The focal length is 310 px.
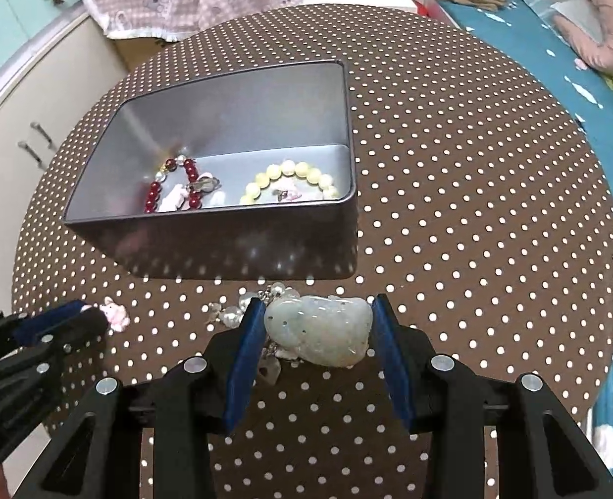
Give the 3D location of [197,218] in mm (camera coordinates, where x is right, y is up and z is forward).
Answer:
(-41, 11, 110)

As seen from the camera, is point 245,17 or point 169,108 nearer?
point 169,108

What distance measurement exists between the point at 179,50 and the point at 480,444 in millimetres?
462

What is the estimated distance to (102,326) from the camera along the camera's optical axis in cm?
15.7

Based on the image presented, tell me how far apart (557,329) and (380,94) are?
0.695 feet

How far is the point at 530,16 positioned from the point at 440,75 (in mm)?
1446

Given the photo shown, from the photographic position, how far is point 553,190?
16.1cm

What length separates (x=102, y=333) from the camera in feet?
0.517

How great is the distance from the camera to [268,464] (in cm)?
12.2

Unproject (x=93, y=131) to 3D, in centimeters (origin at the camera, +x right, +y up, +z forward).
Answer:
(-24.6, 13.0, 27.1)

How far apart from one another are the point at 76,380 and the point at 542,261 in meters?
0.307

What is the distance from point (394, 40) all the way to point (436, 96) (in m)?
0.109

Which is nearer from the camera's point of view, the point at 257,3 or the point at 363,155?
the point at 363,155

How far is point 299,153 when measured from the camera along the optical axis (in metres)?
0.198

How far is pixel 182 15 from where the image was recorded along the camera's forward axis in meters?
0.639

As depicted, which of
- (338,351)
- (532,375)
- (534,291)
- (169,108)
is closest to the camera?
(532,375)

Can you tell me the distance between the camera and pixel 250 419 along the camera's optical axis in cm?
13.4

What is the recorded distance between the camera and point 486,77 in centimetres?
22.0

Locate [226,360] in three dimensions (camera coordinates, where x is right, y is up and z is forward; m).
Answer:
(-0.022, -0.031, 0.080)

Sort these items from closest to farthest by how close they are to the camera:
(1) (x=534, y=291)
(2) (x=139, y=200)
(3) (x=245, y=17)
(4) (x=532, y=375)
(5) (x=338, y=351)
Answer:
(4) (x=532, y=375) → (5) (x=338, y=351) → (1) (x=534, y=291) → (2) (x=139, y=200) → (3) (x=245, y=17)

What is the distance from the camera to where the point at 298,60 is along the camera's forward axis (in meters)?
0.261

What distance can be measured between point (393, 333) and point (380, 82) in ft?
0.719

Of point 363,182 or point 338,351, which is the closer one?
point 338,351
